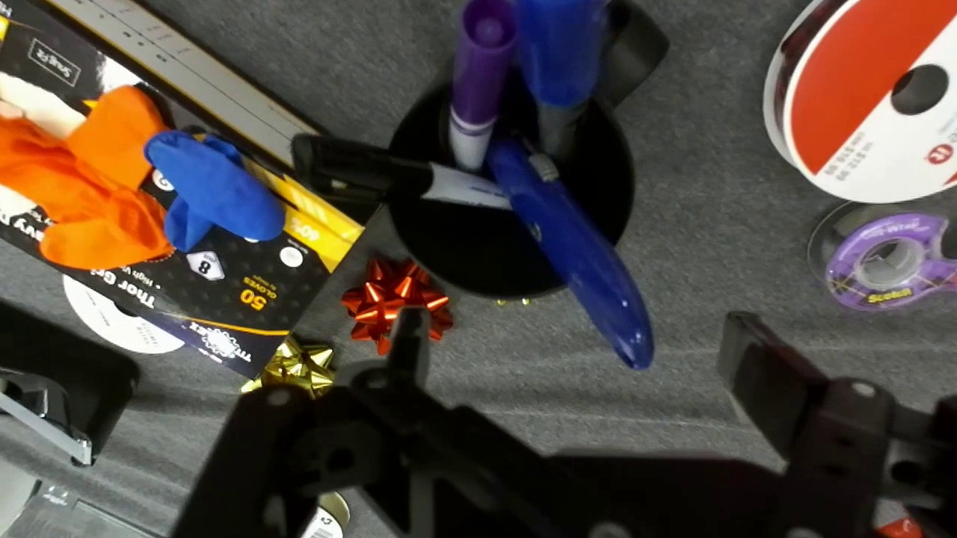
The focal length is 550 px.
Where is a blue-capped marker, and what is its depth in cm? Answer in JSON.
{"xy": [561, 52], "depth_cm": 11.1}
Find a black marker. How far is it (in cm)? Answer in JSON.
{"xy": [366, 168], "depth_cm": 15.1}
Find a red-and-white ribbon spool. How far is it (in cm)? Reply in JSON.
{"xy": [860, 112], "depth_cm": 22.4}
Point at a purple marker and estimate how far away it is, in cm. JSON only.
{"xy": [482, 75], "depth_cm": 12.7}
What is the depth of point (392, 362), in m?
0.124
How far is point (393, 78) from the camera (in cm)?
26.8
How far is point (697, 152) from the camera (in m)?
0.267
